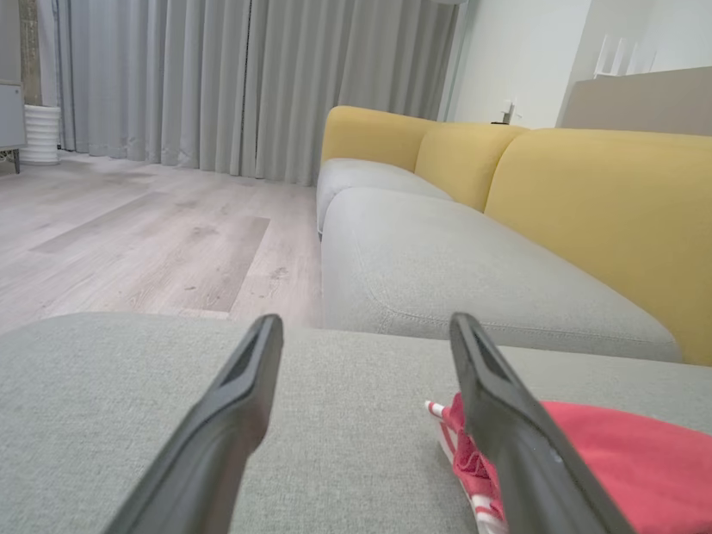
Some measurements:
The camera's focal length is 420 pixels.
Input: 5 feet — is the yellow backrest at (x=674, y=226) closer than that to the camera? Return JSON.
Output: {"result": true}
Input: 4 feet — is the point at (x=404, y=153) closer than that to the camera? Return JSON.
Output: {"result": false}
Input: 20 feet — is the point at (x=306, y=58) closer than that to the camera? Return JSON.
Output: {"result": true}
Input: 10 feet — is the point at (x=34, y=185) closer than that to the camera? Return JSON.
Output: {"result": true}
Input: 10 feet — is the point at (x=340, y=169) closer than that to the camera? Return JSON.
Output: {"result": true}
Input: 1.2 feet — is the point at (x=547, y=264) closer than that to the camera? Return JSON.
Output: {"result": false}
